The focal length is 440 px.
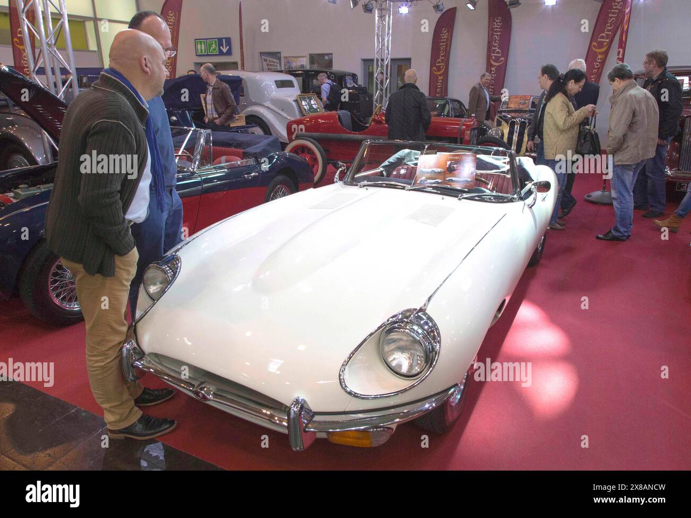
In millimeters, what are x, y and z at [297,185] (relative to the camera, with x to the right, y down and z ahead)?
(-542, -833, 5055)

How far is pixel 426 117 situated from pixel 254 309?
457cm

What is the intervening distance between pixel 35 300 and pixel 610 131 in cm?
505

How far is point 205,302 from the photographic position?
1.91m

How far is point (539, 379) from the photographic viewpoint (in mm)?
2498

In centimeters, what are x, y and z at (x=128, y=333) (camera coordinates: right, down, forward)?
(-95, 33, 194)

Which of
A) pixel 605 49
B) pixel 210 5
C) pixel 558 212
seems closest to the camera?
pixel 558 212

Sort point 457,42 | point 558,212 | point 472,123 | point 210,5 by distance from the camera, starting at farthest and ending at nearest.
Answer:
point 210,5, point 457,42, point 472,123, point 558,212

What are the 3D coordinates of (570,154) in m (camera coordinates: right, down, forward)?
(2.31, -1.07, 4.56)

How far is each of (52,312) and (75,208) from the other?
61.7 inches

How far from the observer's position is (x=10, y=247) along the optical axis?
8.53 ft

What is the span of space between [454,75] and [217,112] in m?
9.08

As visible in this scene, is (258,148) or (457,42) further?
(457,42)

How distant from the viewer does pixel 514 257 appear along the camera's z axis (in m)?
2.43

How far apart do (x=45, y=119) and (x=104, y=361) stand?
6.98 feet

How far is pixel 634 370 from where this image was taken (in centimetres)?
258

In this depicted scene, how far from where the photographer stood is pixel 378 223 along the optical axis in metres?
2.48

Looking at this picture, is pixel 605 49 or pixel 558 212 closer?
pixel 558 212

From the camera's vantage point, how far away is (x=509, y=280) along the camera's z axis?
2.30 metres

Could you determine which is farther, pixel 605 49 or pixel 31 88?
pixel 605 49

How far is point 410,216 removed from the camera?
258 centimetres

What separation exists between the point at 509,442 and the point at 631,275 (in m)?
2.56

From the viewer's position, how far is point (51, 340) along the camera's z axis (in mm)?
2813
